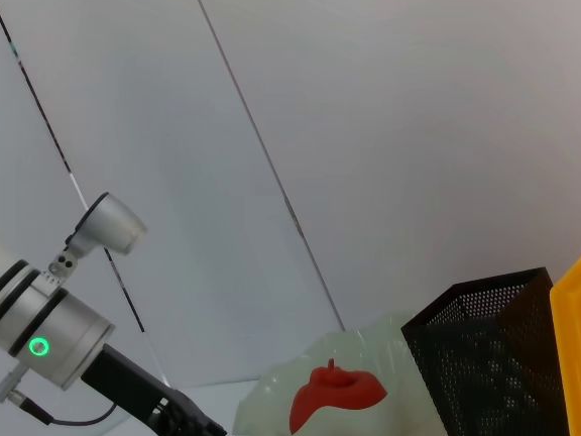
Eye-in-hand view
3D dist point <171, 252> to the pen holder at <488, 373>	0.586m.
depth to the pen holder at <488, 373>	0.354m.
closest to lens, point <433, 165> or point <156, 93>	Point <433, 165>.
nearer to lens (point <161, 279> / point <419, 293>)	Point <419, 293>.
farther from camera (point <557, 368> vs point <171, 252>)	Point <171, 252>.
